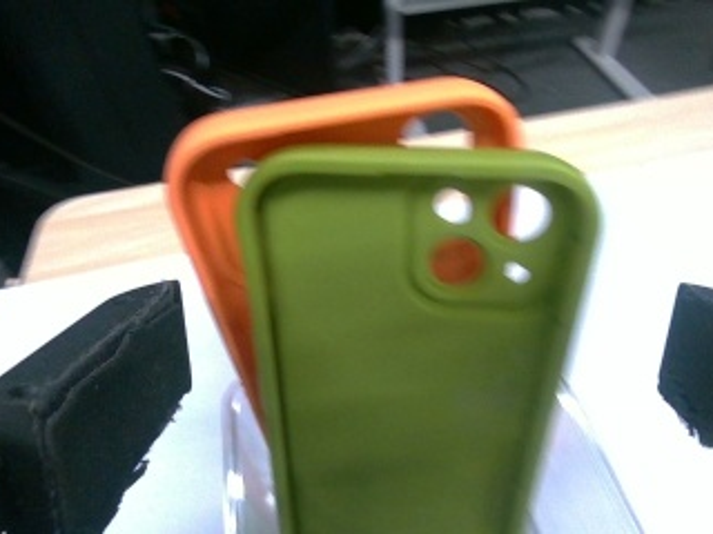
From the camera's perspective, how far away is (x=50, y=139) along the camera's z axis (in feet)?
3.680

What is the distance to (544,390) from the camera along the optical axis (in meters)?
0.115

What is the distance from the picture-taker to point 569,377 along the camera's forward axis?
218 mm

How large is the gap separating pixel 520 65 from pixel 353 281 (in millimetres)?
1774

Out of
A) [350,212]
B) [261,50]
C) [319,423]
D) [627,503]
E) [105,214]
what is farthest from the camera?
[261,50]

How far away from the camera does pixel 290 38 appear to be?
1261 mm

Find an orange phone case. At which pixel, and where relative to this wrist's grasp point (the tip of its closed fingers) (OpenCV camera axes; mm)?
[219,190], offset (-45, -24, -7)

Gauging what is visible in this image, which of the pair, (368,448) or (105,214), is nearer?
(368,448)

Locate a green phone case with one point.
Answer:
(415, 357)

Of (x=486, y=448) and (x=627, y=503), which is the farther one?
(x=627, y=503)

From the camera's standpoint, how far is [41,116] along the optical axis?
108.2 centimetres

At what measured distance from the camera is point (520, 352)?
0.113 metres

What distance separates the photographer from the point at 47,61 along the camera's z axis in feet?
3.288

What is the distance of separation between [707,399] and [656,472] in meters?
0.141

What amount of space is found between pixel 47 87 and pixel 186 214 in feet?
3.862

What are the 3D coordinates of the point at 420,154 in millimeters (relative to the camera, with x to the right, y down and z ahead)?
(12, -21, 91)

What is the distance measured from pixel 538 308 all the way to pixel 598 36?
1.838 m

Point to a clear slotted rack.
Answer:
(243, 468)

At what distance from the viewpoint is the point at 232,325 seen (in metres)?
0.121

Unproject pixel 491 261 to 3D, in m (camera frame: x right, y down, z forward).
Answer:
(0.029, -0.001, 0.104)
